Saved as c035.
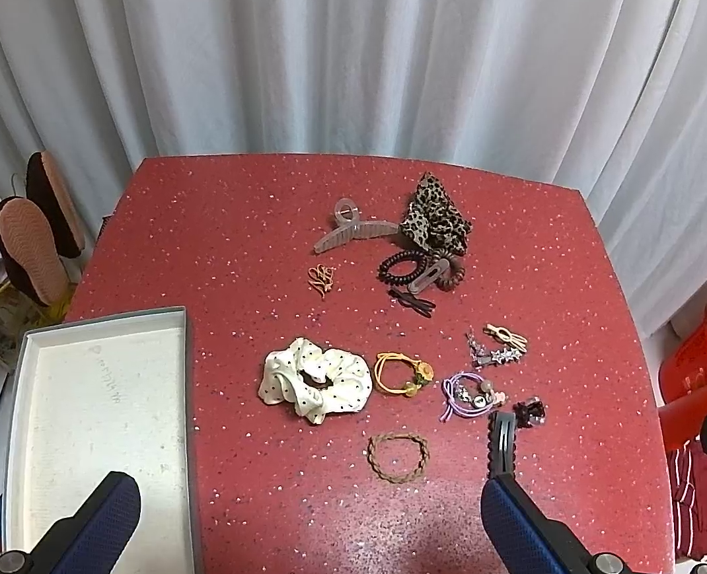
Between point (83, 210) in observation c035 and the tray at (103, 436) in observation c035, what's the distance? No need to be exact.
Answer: The segment joining point (83, 210) in observation c035 and the tray at (103, 436) in observation c035 has a length of 658 millimetres.
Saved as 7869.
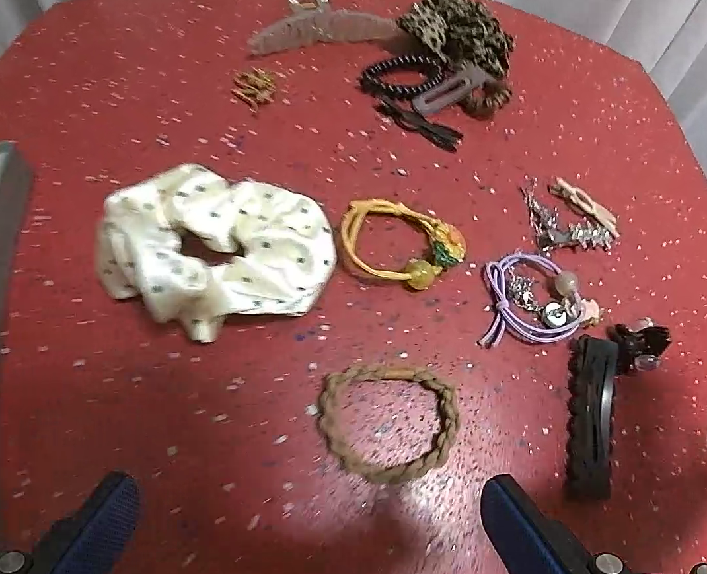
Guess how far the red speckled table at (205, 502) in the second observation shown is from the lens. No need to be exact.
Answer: Seen from the camera, the red speckled table at (205, 502) in the second observation shown lies at a depth of 140 millimetres.
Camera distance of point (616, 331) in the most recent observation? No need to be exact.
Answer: The distance from the camera to point (616, 331) in the most recent observation is 199 millimetres.
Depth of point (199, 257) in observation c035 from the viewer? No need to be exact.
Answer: Point (199, 257) in observation c035 has a depth from the camera of 487 millimetres.
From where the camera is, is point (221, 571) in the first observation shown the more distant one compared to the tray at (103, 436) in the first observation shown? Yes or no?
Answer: No
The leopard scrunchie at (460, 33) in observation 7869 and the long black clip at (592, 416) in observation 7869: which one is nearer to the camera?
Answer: Between the leopard scrunchie at (460, 33) in observation 7869 and the long black clip at (592, 416) in observation 7869, the one more in the foreground is the long black clip.
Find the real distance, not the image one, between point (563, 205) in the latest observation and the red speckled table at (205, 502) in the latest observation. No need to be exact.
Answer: Point (563, 205) in the latest observation and the red speckled table at (205, 502) in the latest observation sit about 256 millimetres from each other.
